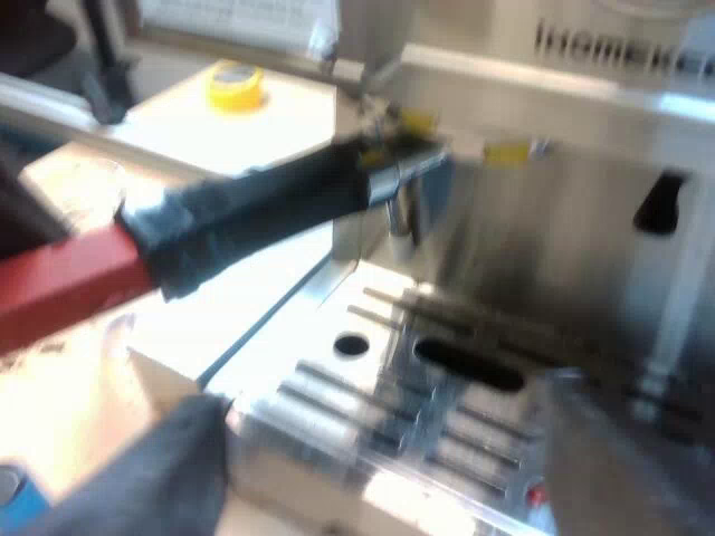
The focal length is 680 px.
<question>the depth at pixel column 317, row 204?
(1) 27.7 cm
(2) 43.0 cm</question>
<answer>(1)</answer>
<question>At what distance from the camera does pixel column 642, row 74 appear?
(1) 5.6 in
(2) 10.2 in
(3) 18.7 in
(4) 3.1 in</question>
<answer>(1)</answer>
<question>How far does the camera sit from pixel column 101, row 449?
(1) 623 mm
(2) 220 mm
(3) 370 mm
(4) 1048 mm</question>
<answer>(3)</answer>
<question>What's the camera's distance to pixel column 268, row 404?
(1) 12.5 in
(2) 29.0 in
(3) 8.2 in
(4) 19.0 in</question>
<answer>(1)</answer>
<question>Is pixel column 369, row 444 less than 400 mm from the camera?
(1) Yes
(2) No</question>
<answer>(1)</answer>
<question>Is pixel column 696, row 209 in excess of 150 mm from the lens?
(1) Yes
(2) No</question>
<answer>(1)</answer>
